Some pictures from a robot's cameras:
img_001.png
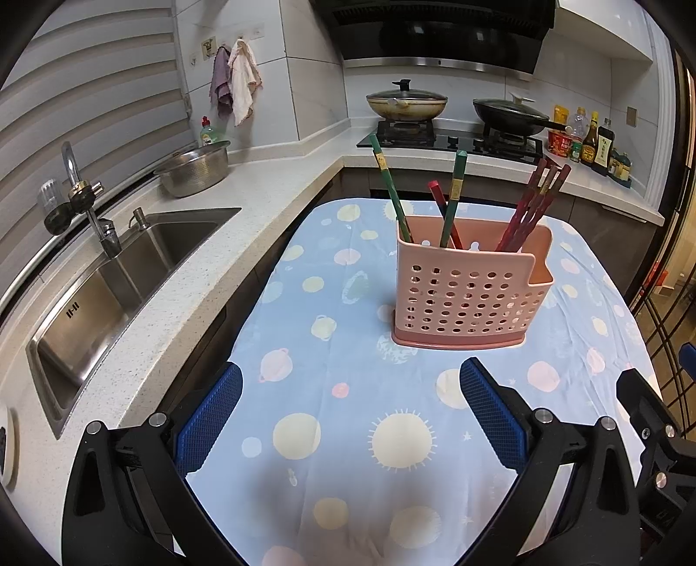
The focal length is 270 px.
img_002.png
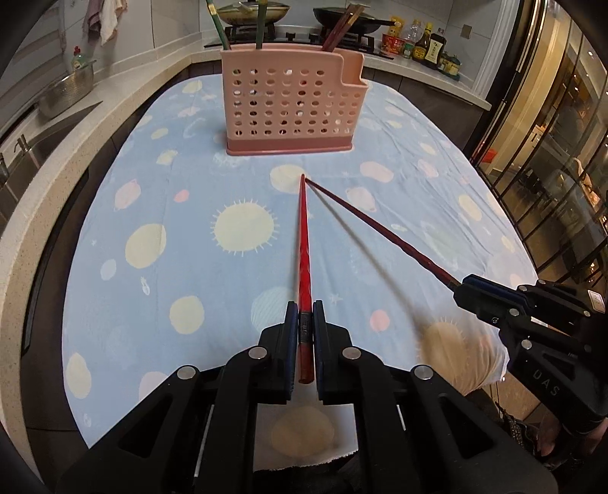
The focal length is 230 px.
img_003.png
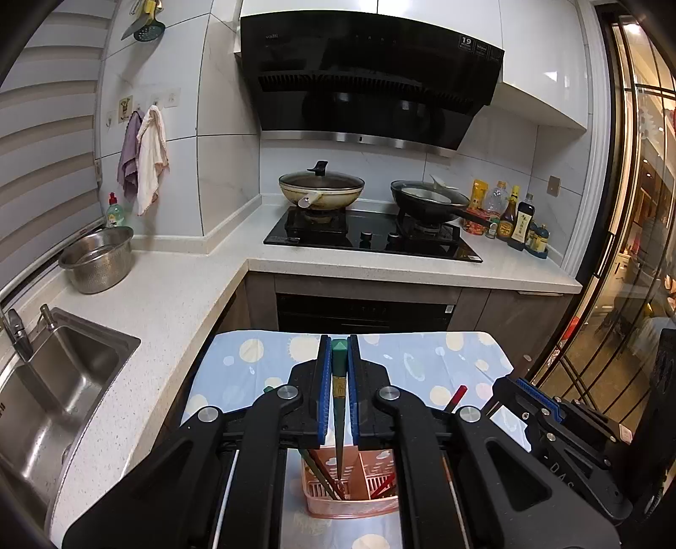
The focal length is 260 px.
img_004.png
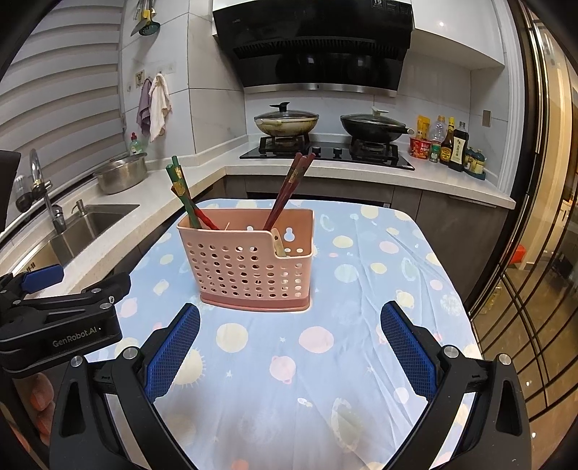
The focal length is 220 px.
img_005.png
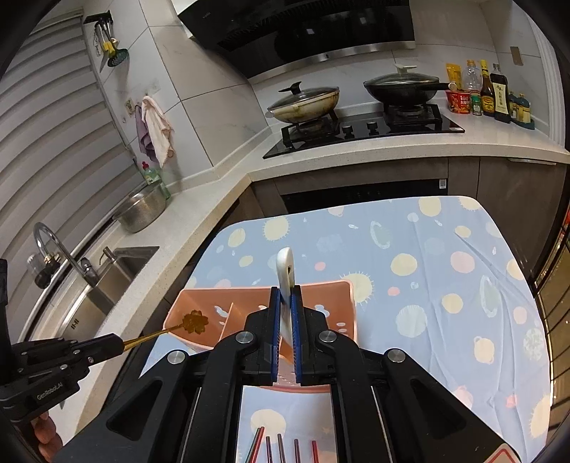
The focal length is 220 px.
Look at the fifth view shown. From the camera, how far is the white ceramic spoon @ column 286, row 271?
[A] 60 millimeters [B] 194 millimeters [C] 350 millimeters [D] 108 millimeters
D
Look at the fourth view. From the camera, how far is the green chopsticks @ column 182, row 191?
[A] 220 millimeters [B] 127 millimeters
A
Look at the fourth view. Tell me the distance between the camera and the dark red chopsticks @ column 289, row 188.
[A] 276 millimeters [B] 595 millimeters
A
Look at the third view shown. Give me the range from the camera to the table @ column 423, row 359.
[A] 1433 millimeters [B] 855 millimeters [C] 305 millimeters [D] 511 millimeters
D
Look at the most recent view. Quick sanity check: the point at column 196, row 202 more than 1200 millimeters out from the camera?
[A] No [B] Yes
A
